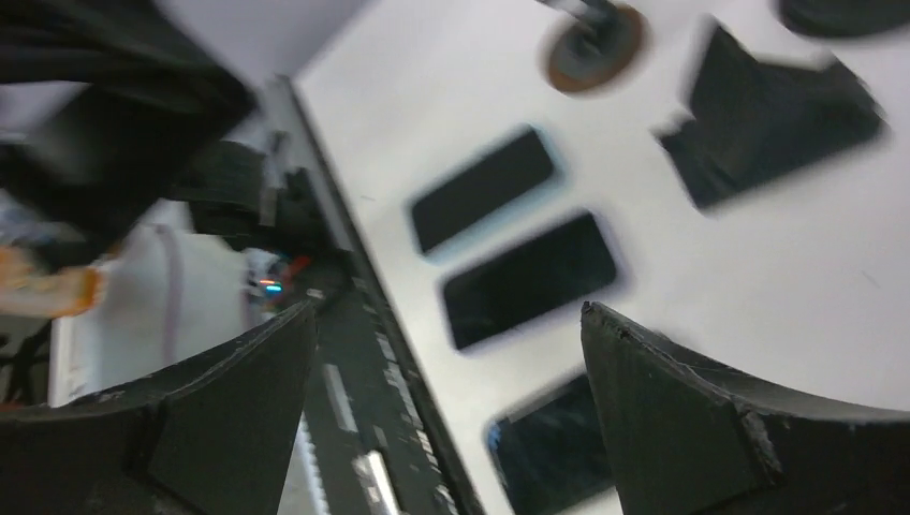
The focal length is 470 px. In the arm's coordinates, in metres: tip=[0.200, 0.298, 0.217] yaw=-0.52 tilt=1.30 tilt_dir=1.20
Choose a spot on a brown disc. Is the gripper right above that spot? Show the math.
Brown disc: at (570, 85)
Going straight down, the gripper lands at: (600, 380)
Offset right in the picture ≈ 0.004 m
Offset up in the picture ≈ 0.256 m
Picture right, in the arm's axes = (cos(yaw), sin(yaw)) = (cos(-0.52), sin(-0.52)) = (0.868, -0.497)
Picture up, in the arm's axes = (-sin(yaw), cos(yaw)) = (0.497, 0.868)
Move = offset right * picture right + offset up * picture up = 0.004 * (0.868, -0.497) + 0.256 * (0.497, 0.868) = (0.131, 0.220) m
Goal = tip + move = (0.200, 0.298) + (0.131, 0.220) = (0.331, 0.518) m
Distance to move = sqrt(0.131^2 + 0.220^2) = 0.256 m
Lined up (within 0.02 m)? 0.256 >= 0.02, so no
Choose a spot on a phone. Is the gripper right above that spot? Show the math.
Phone: at (516, 166)
Going straight down, the gripper lands at: (600, 380)
Offset right in the picture ≈ -0.049 m
Offset up in the picture ≈ 0.185 m
Picture right, in the arm's axes = (cos(yaw), sin(yaw)) = (cos(-0.52), sin(-0.52)) = (0.868, -0.497)
Picture up, in the arm's axes = (-sin(yaw), cos(yaw)) = (0.497, 0.868)
Move = offset right * picture right + offset up * picture up = -0.049 * (0.868, -0.497) + 0.185 * (0.497, 0.868) = (0.049, 0.185) m
Goal = tip + move = (0.200, 0.298) + (0.049, 0.185) = (0.249, 0.483) m
Distance to move = sqrt(0.049^2 + 0.185^2) = 0.191 m
Lined up (within 0.02 m)? 0.191 >= 0.02, so no
